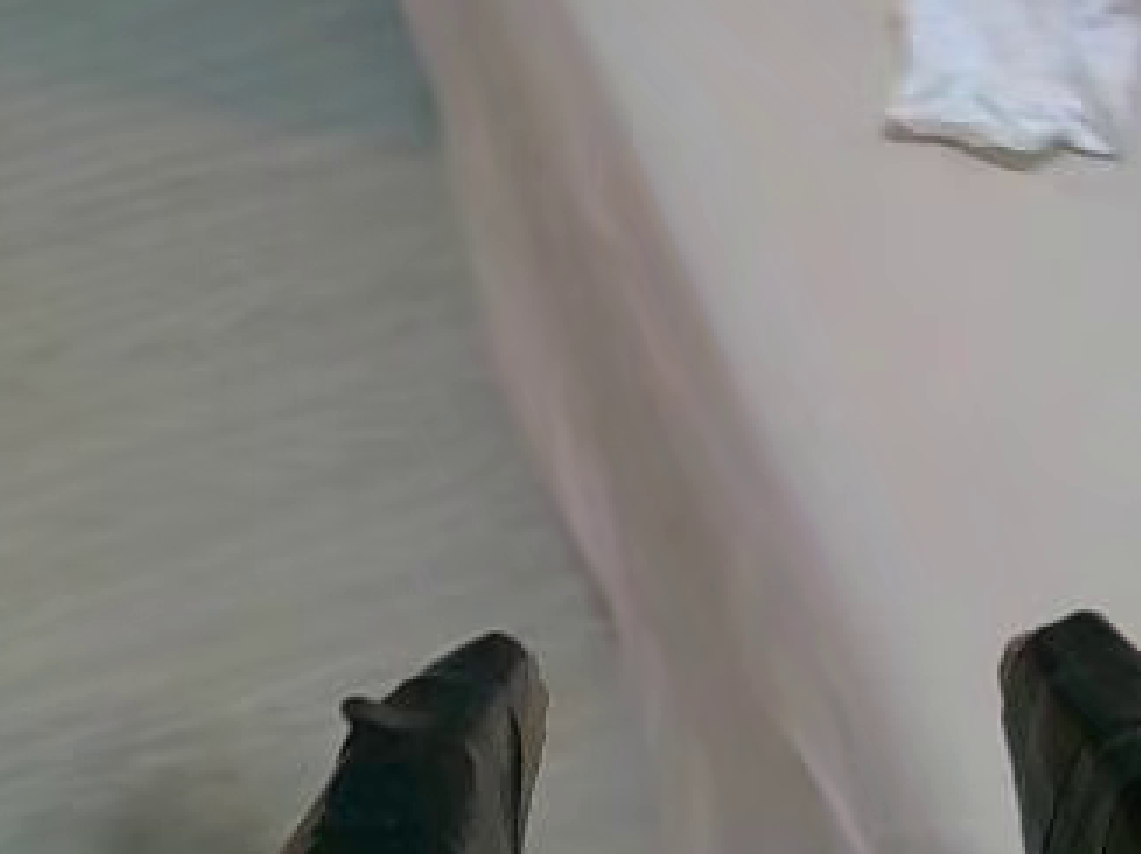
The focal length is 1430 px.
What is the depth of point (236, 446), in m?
0.91
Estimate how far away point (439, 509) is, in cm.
87.2
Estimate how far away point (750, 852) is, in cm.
42.6
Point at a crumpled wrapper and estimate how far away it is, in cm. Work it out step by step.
Location: (1009, 57)
Opposite edges: (900, 46), (1140, 70)
Apparent size = √((1140 - 900)² + (70 - 46)²) = 241 px
True size ≈ 6.9 cm
Distance from the camera = focal length · true size / apparent size = 1430 · 6.9 / 241 = 40.9 cm
